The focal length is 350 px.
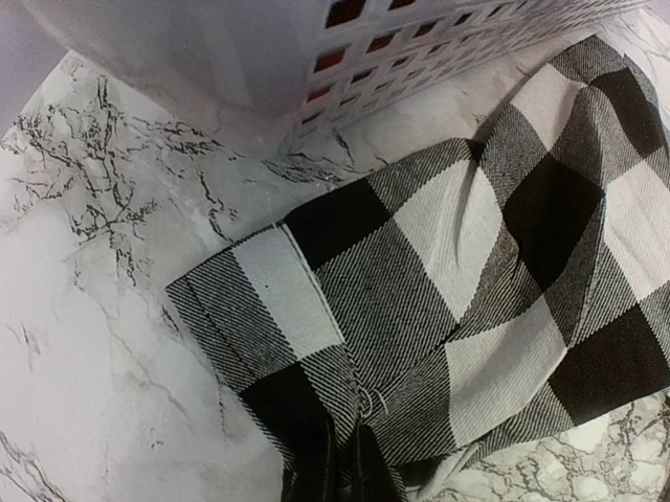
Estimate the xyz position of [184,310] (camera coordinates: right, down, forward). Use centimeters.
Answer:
(-5.0, 1.7, 10.4)

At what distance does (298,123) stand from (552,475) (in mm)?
147

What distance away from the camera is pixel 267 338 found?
98 mm

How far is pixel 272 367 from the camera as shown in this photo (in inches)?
3.80

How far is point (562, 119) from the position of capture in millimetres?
123

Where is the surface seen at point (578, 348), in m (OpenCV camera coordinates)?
(0.079, 0.030, 0.097)

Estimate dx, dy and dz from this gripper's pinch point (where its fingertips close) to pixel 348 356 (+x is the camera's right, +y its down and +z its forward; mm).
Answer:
(1, -25, 7)

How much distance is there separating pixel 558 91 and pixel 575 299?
9.5 centimetres

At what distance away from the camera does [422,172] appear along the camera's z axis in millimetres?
114

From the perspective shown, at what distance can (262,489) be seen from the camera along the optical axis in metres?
0.095

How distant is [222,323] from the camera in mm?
100

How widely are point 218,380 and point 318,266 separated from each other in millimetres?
48

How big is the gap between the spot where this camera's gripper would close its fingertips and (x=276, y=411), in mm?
22

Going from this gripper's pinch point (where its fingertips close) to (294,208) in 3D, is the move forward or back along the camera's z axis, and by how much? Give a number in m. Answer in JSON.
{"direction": "forward", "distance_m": 0.020}

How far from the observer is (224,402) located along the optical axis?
100 millimetres

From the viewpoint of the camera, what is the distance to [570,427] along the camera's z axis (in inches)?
3.96

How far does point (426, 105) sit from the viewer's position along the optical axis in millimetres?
124

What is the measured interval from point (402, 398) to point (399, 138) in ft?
0.287

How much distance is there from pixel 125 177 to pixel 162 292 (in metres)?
0.047

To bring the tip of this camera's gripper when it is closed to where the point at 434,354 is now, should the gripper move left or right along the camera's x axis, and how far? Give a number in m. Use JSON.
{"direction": "right", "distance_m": 0.028}

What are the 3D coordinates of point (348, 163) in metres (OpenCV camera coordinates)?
(0.002, -0.032, 0.117)

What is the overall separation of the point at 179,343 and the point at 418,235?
0.083 metres
